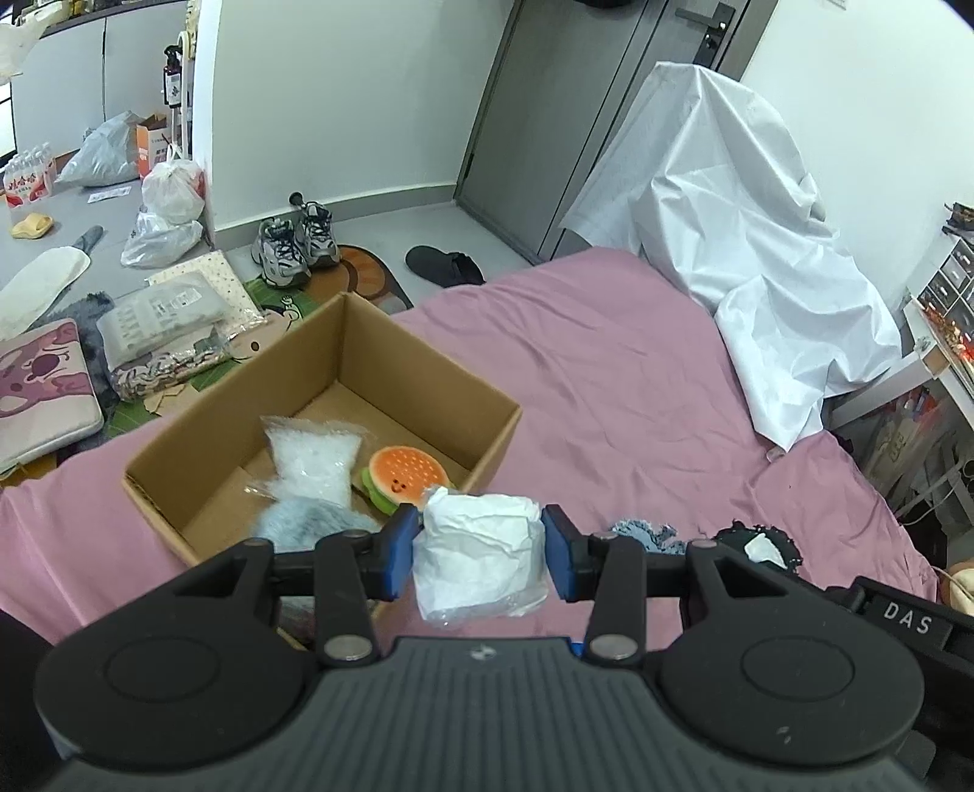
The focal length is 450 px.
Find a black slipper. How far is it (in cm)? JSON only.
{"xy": [445, 266], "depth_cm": 120.5}
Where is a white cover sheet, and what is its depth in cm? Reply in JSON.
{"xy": [762, 256], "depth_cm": 66.3}
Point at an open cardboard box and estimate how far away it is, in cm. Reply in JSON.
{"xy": [427, 365], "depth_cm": 30.7}
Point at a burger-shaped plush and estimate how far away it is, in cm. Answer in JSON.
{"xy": [403, 479], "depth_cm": 29.2}
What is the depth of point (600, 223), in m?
0.795
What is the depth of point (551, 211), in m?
1.336
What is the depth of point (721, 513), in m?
0.386
